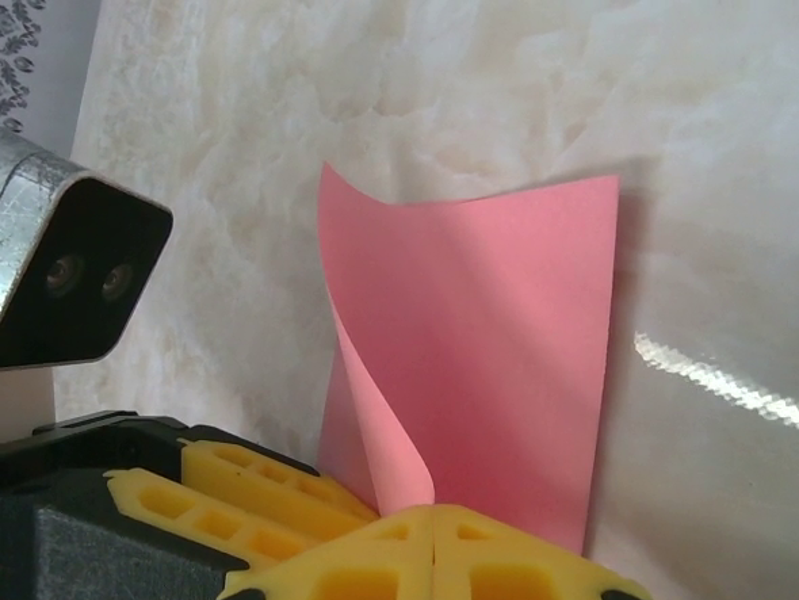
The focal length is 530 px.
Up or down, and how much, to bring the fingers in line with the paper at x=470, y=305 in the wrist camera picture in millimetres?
Up 23 millimetres

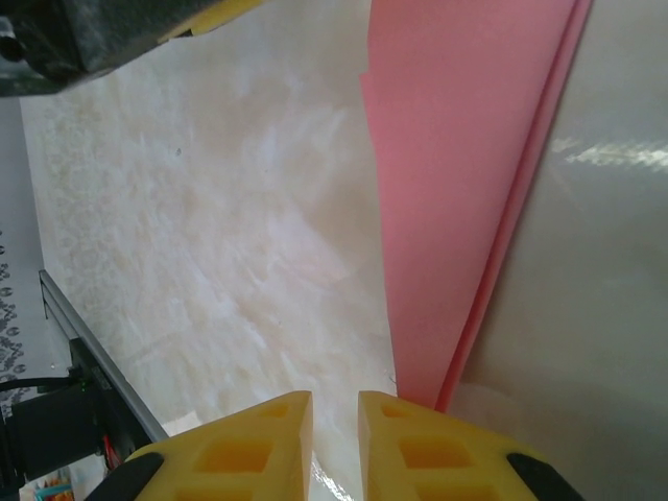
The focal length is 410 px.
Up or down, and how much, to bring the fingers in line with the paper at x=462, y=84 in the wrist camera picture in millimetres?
Up 68 millimetres

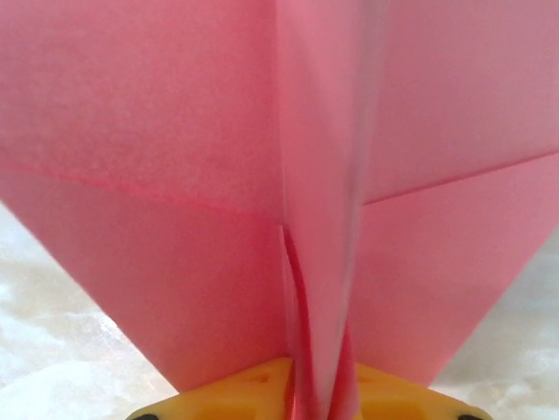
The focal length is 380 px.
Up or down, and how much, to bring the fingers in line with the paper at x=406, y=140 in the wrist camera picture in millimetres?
Up 56 millimetres

